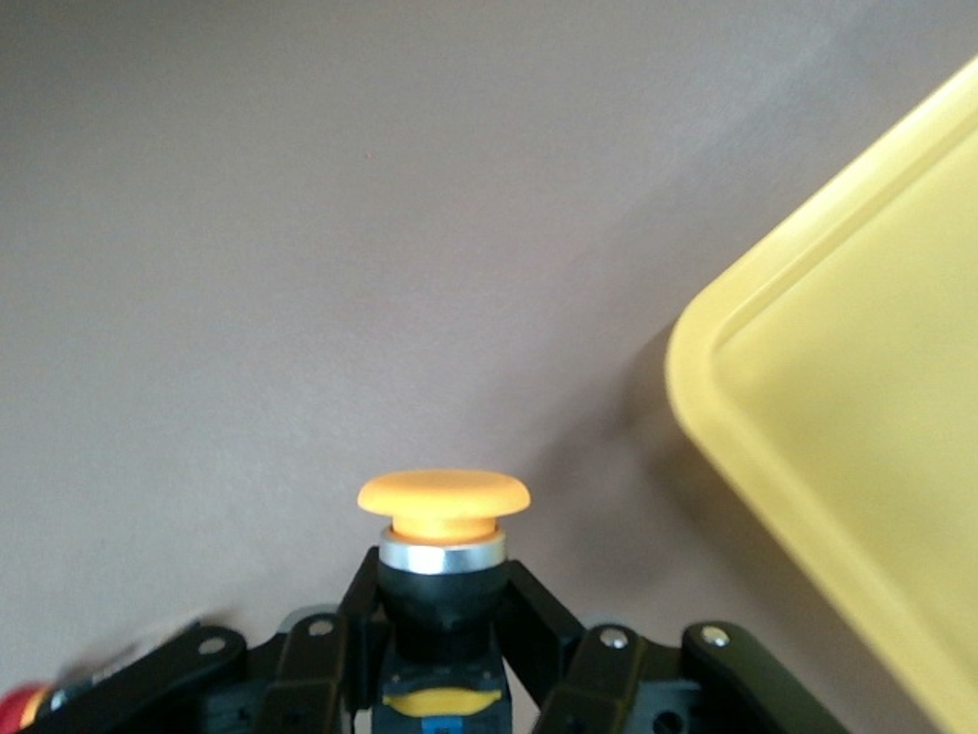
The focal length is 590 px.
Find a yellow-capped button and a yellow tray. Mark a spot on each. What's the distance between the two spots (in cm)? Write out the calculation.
Yellow-capped button: pixel (436, 505), depth ≈ 12.4 cm
Yellow tray: pixel (822, 363), depth ≈ 23.3 cm
Gap in the image plane ≈ 14.6 cm
Depth gap = 23.3 − 12.4 = 10.9 cm
Total distance = √(gap in the image plane² + depth gap²) = √(14.6² + 10.9²) = 18.2 cm
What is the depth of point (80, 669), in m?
0.25
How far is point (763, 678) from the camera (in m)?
0.10
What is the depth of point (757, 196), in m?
0.24
